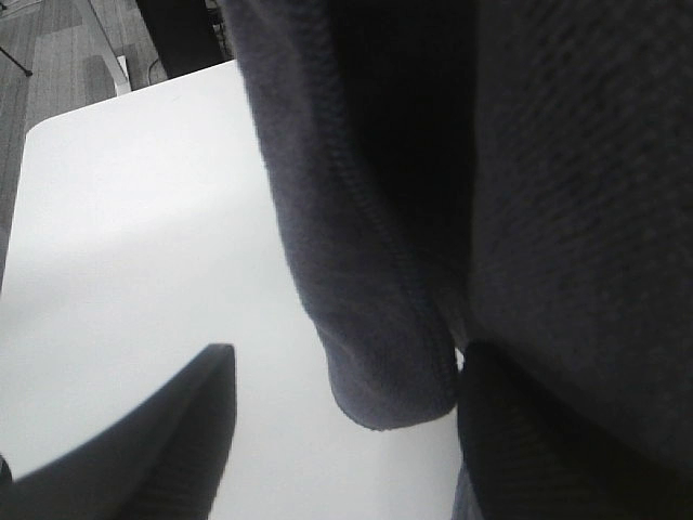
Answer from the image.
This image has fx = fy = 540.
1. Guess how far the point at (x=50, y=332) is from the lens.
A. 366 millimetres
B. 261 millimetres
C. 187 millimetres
A
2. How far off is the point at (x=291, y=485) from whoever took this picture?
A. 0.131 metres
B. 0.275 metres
B
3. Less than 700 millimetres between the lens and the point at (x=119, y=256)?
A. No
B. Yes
B
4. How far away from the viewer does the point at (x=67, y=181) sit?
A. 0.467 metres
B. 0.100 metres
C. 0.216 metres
A
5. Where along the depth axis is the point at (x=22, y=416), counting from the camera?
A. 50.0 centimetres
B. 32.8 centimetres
B
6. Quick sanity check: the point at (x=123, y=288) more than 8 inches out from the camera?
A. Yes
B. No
A
